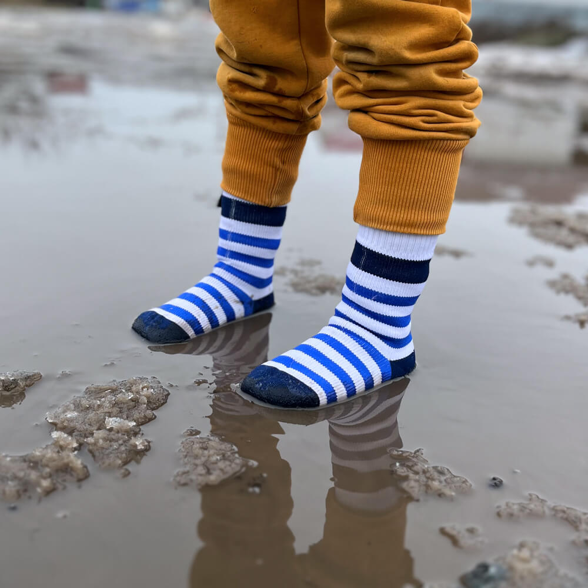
Query: checking depth order, the surface at (281, 323) or the ribbed pant cuff @ (407, 184) nearer the camera?
Result: ribbed pant cuff @ (407, 184)
Query: Quick one: depth of the blue and white striped sock @ (356, 328)? Use cm. Roughly is fine. Number only.
Result: 90
Query: Taking 40 centimeters as the threshold, is the surface at (237, 400) beyond it from the camera? Answer yes or no.
Result: Yes.
Query: Need depth of the surface at (92, 334) from the camera. Use cm. Roughly is fine. Number only.
Result: 94
Query: Work out how far the surface at (477, 379) is from the camera's viewpoint. Use cm. Roughly is fine. Number only.
Result: 91
Query: If you measured straight from the ribbed pant cuff @ (407, 184) to the blue and white striped sock @ (356, 328) with a ruler, what would you get? Use cm. Roughly is fine. Number only.
Result: 14
